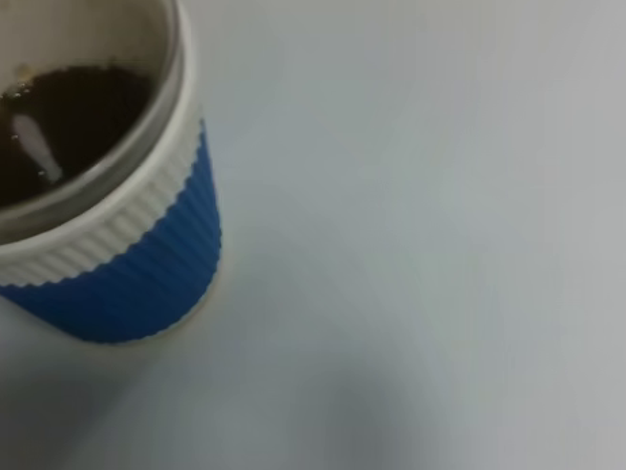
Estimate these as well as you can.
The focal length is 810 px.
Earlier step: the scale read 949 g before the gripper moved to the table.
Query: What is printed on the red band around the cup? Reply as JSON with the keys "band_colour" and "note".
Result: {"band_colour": "blue", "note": "The band around the cup is blue, not red, and no print is visible on it."}
Query: Does the gap between the lens and point (473,18) exceed 50 cm? Answer yes or no.
Result: No
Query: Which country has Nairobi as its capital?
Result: Kenya
Query: Check whether the distance from the camera to point (538,229) is below 10 cm. Answer yes or no.
Result: No
Query: depth from camera for the dark brown beverage at (48,130)
Answer in cm. Round it.
Result: 20
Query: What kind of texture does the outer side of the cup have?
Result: Ridged, with vertical ribs
Query: Point (409,340): more than 36 cm from the lens or not? Answer yes or no.
Result: No
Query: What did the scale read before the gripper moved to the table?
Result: 949 g
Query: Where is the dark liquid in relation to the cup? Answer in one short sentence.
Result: The dark liquid is inside the cup.
